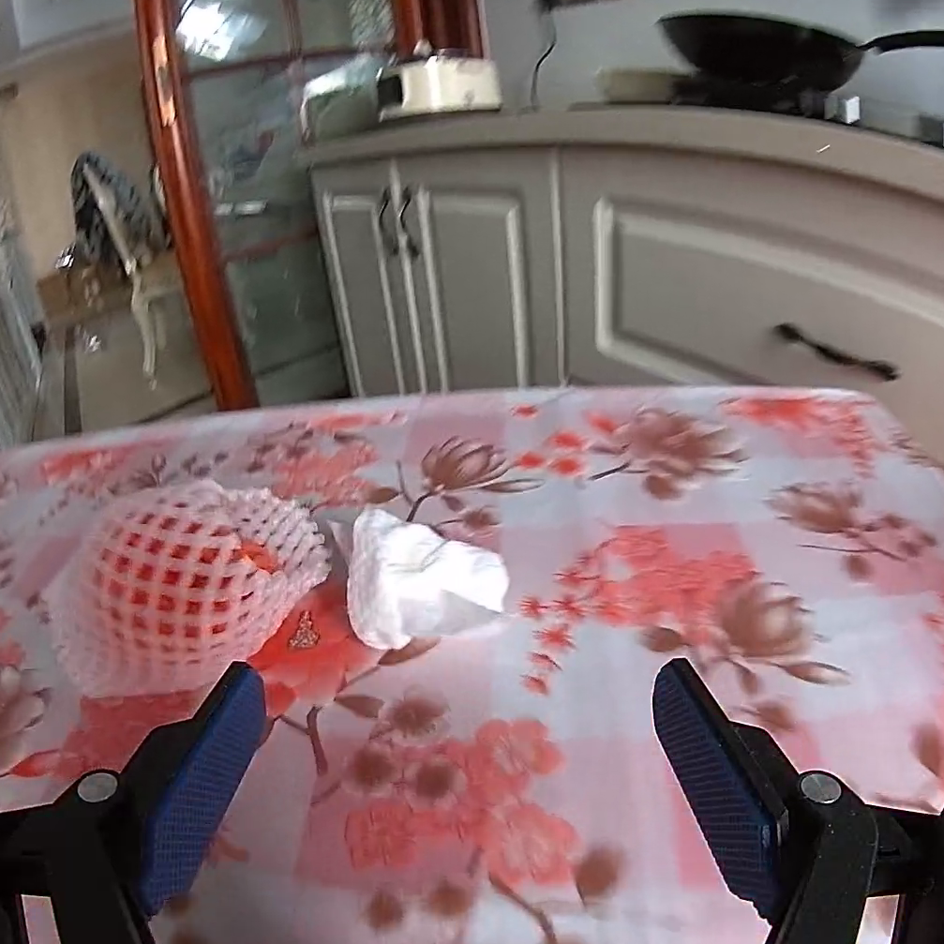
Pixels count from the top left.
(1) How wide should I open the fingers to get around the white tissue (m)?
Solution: 0.055
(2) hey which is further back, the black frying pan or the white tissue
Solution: black frying pan
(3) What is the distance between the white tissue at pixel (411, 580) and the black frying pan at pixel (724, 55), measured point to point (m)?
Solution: 0.790
